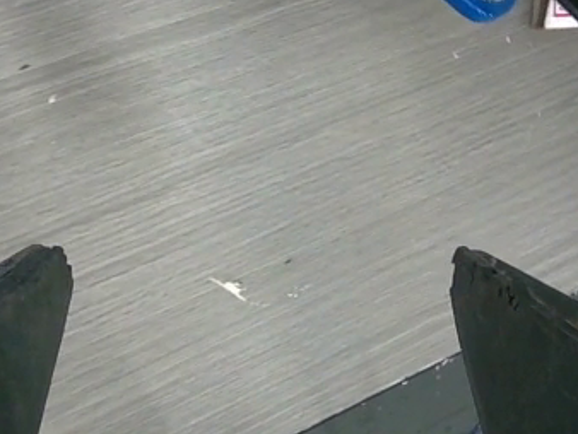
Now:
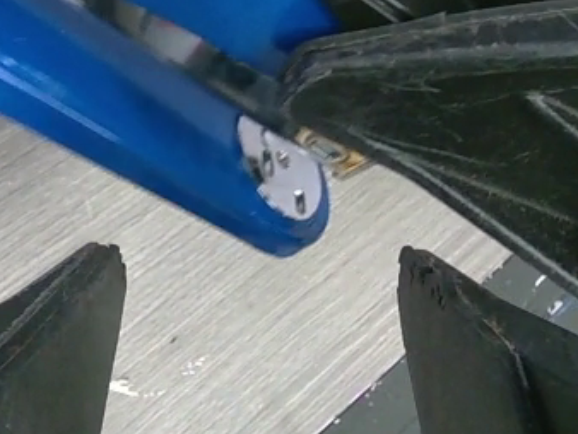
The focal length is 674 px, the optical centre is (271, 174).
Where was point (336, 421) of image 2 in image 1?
[404, 382]
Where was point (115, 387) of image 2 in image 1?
[230, 287]
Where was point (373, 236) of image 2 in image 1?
[481, 222]
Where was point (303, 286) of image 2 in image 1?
[409, 248]
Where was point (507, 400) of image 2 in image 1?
on the gripper
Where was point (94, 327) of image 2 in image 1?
on the gripper
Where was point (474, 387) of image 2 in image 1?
on the gripper
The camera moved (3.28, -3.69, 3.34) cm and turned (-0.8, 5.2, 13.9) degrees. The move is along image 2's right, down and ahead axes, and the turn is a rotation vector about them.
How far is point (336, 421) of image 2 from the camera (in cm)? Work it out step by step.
Same point in image 1: (404, 382)
Lens distortion: small
Without the rotation = (404, 382) rotated by (0.8, -5.2, -13.9) degrees = (385, 339)
Disparity in y = 339 - 421 = -82 px
Pixels from centre = 339 - 174 = 165 px
Depth = (focal length × move down - pixels from centre × move ahead) / disparity = (674 × (-3.69) - 165 × 3.34) / (-82) = (-2487.06 - 551.1) / (-82) = -3038.16 / (-82) = 37.1 cm
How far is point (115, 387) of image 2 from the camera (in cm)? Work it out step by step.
Same point in image 1: (230, 287)
Lens distortion: small
Without the rotation = (230, 287) rotated by (0.8, -5.2, -13.9) degrees = (196, 292)
Disparity in y = 292 - 387 = -95 px
Pixels from centre = 292 - 174 = 118 px
Depth = (focal length × move down - pixels from centre × move ahead) / disparity = (674 × (-3.69) - 118 × 3.34) / (-95) = (-2487.06 - 394.12) / (-95) = -2881.18 / (-95) = 30.3 cm
